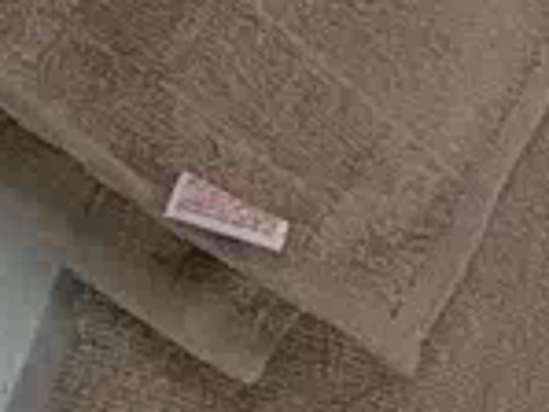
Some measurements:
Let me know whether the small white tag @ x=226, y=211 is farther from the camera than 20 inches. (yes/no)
no
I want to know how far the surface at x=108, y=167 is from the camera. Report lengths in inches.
about 7.7 inches
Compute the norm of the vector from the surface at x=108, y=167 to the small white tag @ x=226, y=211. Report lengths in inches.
about 1.2 inches
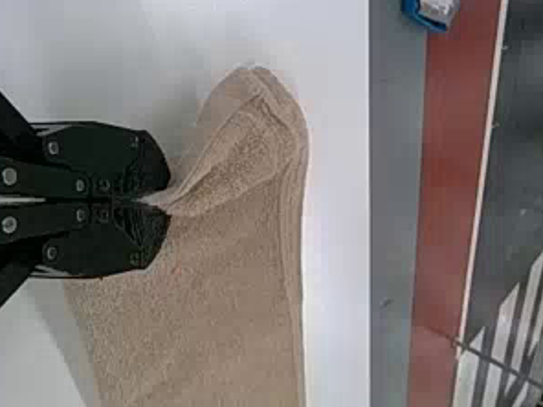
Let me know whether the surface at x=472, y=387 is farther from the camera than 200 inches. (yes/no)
no
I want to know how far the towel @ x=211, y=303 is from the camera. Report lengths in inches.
about 11.0 inches
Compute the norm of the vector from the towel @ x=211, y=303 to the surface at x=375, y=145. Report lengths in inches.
about 62.8 inches
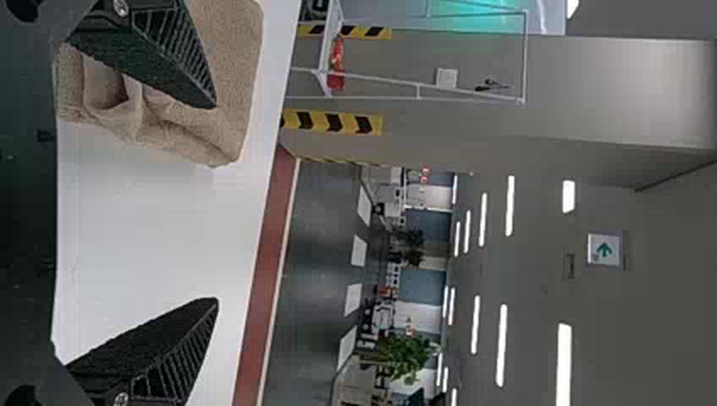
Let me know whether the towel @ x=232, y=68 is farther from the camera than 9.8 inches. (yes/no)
yes
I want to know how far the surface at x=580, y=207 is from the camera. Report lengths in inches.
about 147.5 inches
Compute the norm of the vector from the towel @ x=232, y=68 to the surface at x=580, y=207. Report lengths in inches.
about 160.7 inches
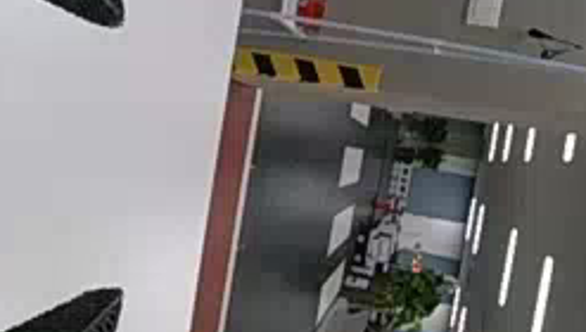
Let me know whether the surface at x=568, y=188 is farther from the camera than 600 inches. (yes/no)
no
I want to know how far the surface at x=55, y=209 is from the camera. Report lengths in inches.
about 13.9 inches
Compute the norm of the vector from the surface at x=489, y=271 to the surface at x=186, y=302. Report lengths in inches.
about 398.8 inches
